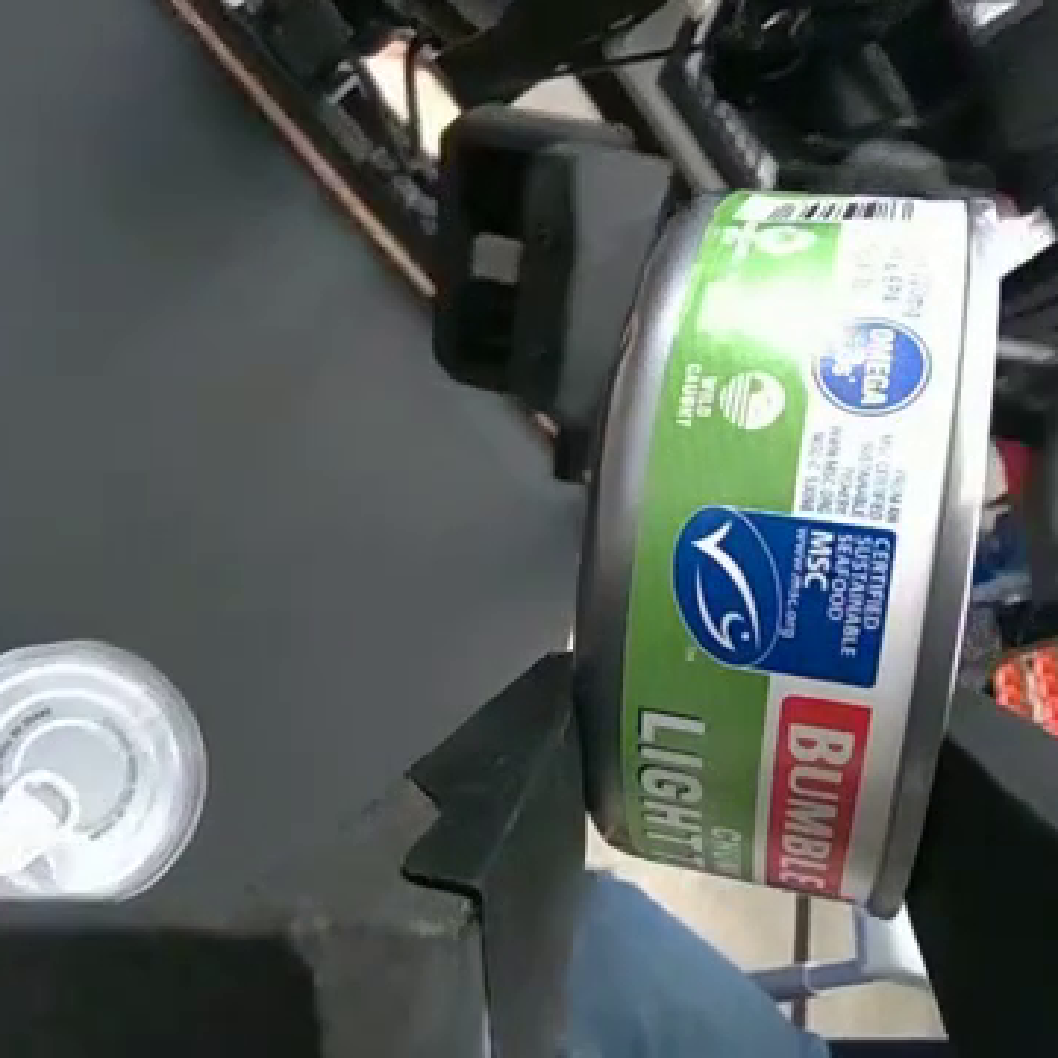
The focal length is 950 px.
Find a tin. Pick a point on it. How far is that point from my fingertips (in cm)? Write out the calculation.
Where the fingertips would meet: pixel (715, 706), depth ≈ 11.0 cm
Tin: pixel (800, 407), depth ≈ 8.3 cm
Forward = object depth - fingertip depth = 8.3 - 11.0 = -2.7 cm
Right of the fingertips ≈ 0.5 cm
Down from the fingertips ≈ -3.1 cm
Distance = √(forward² + right² + down²) = √((-2.7)² + 0.5² + (-3.1)²) = 4.1 cm
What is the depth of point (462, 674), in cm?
51.4
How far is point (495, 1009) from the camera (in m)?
0.064
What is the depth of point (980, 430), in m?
0.080
